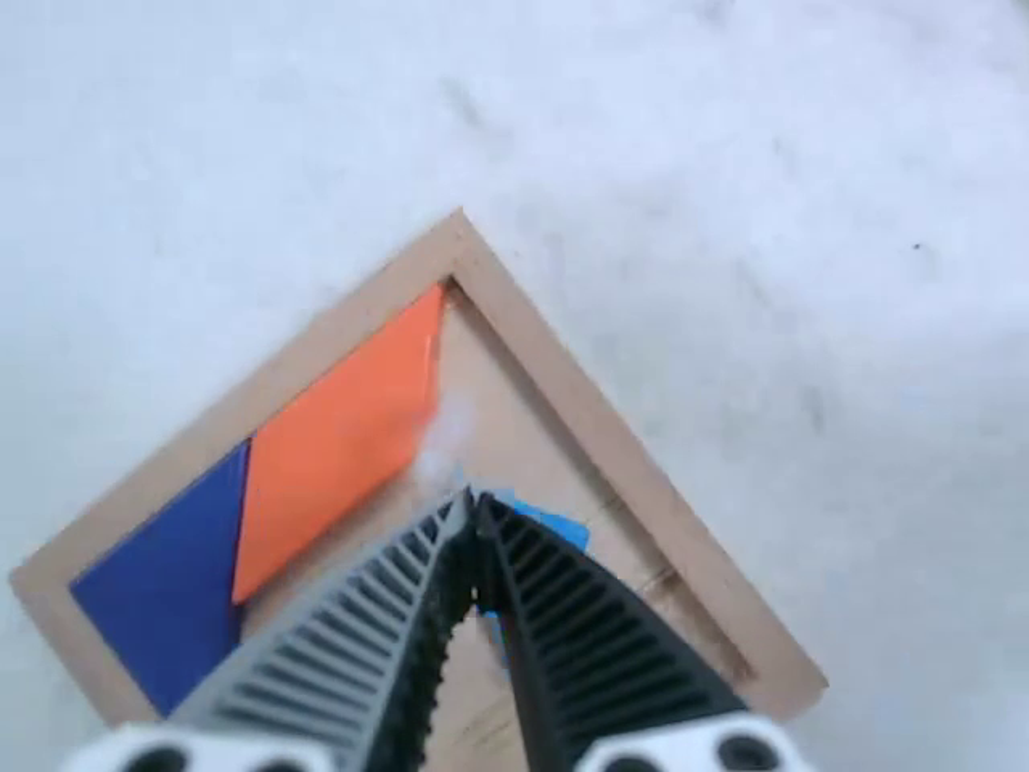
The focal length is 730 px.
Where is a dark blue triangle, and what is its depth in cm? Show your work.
Location: (159, 589)
Edges: (153, 516), (240, 621)
Size in the image = √((240 − 153)² + (621 − 516)²) = 136 px
True size ≈ 2.7 cm
Distance from the camera = focal length × true size / size in the image = 730 × 2.7 / 136 = 14.5 cm
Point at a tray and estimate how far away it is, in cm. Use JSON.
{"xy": [241, 423], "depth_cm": 14.6}
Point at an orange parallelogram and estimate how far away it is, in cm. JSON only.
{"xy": [341, 436], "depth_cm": 14.4}
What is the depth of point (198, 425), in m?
0.15
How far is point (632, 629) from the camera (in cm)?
9.6
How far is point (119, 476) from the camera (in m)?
0.15
